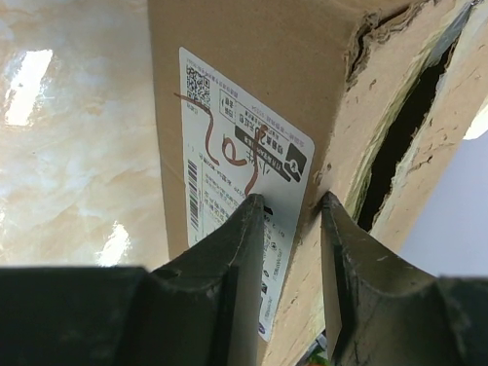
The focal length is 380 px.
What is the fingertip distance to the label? My estimate: 3 centimetres.
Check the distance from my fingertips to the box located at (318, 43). About 7 centimetres from the box.
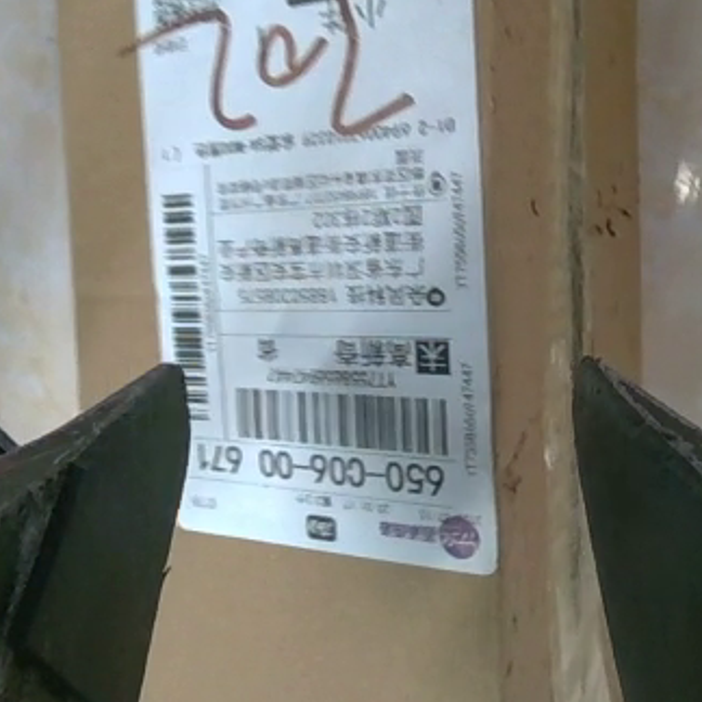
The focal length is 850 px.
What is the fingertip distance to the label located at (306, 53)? My estimate: 6 centimetres.
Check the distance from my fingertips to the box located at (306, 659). About 7 centimetres from the box.
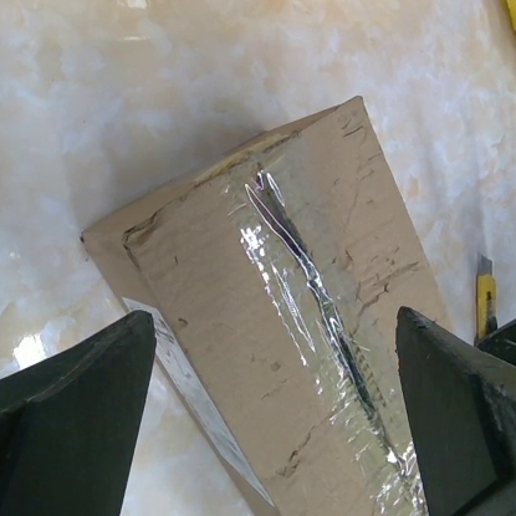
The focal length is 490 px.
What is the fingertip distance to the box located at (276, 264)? My estimate: 11 centimetres.
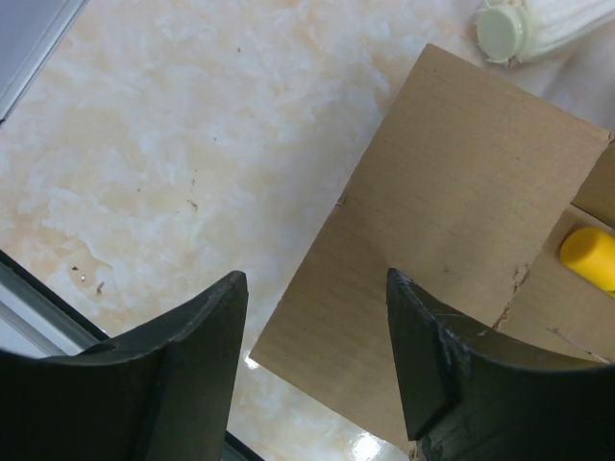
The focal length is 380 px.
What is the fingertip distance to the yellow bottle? My estimate: 18 centimetres.
